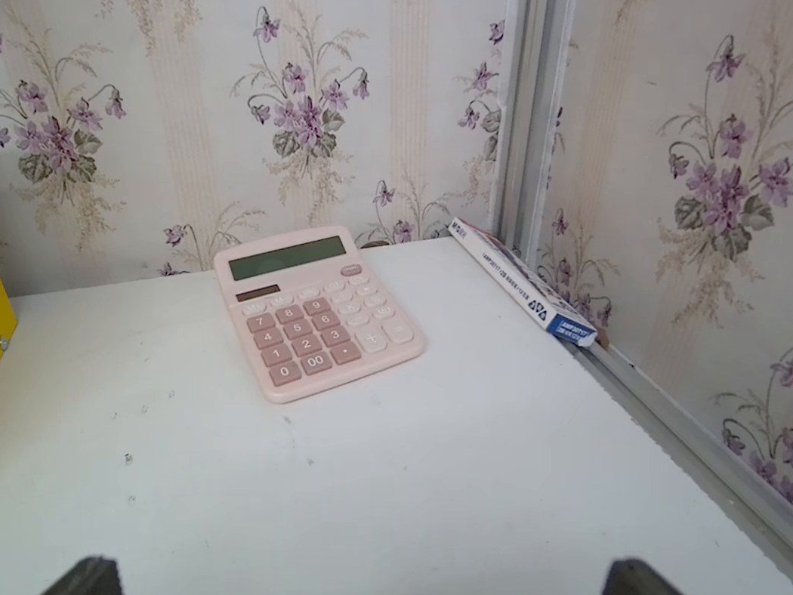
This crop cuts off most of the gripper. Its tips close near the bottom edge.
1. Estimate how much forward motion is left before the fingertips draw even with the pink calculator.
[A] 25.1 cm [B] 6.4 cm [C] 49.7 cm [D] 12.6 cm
A
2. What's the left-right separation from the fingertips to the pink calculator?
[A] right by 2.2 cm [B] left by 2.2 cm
B
